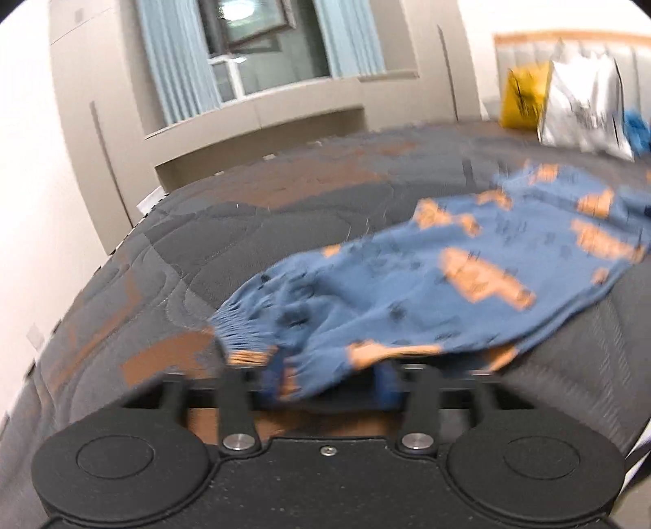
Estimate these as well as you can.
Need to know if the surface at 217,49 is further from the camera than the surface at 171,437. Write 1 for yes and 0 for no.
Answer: 1
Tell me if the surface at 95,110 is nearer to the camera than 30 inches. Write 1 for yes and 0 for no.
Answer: 0
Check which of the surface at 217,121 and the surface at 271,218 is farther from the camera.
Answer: the surface at 217,121
